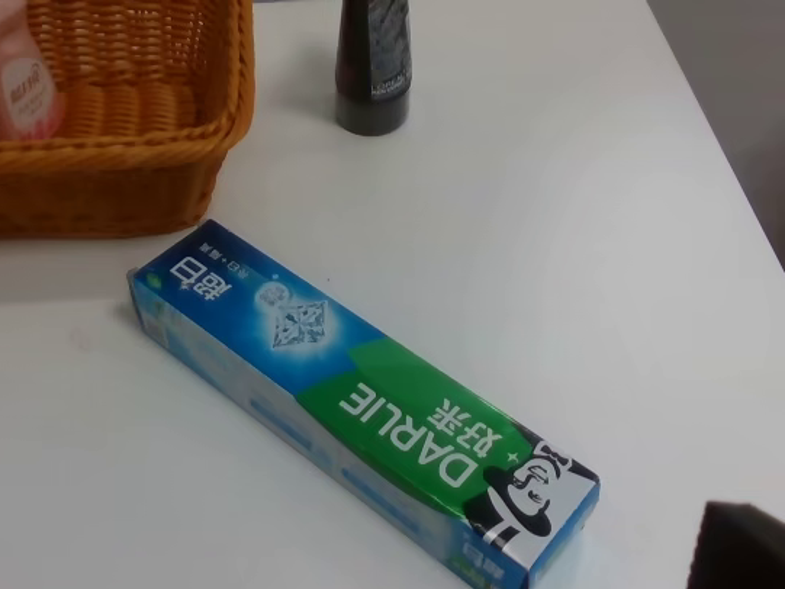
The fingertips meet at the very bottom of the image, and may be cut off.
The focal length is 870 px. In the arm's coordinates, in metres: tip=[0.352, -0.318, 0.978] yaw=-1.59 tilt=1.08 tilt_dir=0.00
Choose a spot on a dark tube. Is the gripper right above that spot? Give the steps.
Dark tube: pixel (375, 66)
Spot straight below the gripper: below the image
Gap right in the image ≈ 0.024 m
Gap up in the image ≈ 0.406 m
Image right, in the arm's axes = (cos(yaw), sin(yaw)) = (cos(-1.59), sin(-1.59)) = (-0.019, -1.000)
Image up, in the arm's axes = (-sin(yaw), cos(yaw)) = (1.000, -0.019)
Move = gap right × image right + gap up × image up = 0.024 × (-0.019, -1.000) + 0.406 × (1.000, -0.019) = (0.406, -0.032) m
Goal = tip + move = (0.352, -0.318) + (0.406, -0.032) = (0.758, -0.350) m
Distance to move = √(0.406² + (-0.032)²) = 0.407 m
Lined up (within 0.02 m)? 0.407 ≥ 0.02, so no
